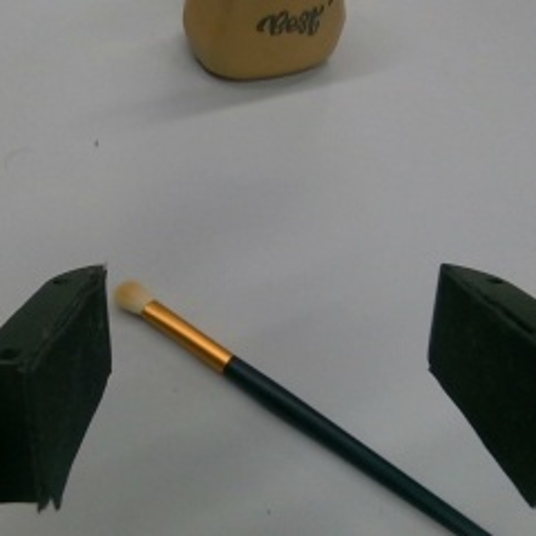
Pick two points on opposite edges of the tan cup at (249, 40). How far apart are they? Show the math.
Physical span: about 7.5 cm
Edges: (190, 40), (336, 40)
Span in the image = 336 - 190 = 146 px
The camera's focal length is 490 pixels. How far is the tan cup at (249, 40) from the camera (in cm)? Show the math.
Depth = focal length * physical span / span in the image = 490 * 7.5 / 146 = 25.2 cm
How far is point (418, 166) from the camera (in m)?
0.226
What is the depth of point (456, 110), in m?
0.250
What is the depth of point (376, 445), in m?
0.154
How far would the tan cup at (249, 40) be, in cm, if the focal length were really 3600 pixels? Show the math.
Depth = focal length * physical span / span in the image = 3600 * 7.5 / 146 = 184.9 cm
